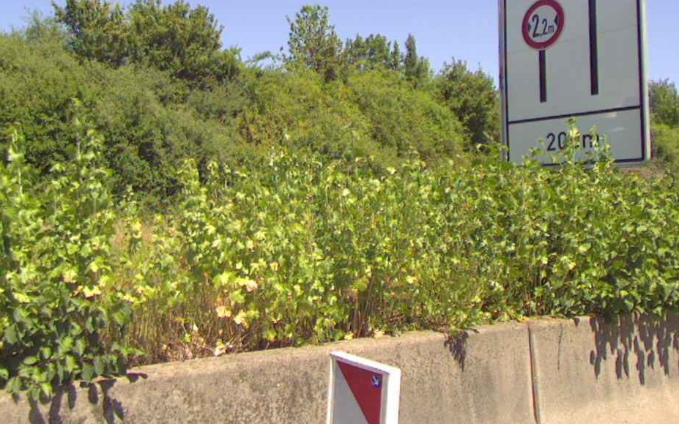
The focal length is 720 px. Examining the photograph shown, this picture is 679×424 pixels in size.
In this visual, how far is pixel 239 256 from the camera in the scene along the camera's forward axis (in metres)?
3.08

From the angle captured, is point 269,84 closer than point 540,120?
No

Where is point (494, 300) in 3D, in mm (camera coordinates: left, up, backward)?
(-788, -441, -4007)

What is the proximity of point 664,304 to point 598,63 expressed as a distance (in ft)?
6.76

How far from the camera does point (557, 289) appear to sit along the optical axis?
4328 mm

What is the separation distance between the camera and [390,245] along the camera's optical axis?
3.38m

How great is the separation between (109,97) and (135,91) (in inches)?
45.5

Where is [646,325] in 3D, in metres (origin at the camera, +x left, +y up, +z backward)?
(-1.76, -0.63, -4.66)

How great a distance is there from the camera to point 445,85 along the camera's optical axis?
144 ft

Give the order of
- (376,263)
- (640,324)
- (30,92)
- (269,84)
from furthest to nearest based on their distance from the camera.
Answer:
(269,84) → (30,92) → (640,324) → (376,263)

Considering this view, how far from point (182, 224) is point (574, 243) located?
7.36 feet

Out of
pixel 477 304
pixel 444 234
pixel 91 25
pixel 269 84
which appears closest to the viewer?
pixel 444 234

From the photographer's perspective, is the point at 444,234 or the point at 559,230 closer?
the point at 444,234

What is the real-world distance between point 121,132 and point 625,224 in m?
22.9

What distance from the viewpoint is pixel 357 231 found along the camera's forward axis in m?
3.33

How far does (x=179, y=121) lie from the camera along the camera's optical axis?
27.7 meters

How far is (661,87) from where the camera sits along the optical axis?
209ft

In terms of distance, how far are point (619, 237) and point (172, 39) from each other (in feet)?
96.6

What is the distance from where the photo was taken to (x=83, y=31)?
28656mm

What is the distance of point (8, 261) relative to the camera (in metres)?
2.33

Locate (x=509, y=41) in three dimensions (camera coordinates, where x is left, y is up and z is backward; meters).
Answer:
(-1.45, 1.43, -6.61)

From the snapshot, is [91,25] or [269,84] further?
[269,84]

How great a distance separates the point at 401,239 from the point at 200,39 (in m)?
31.8
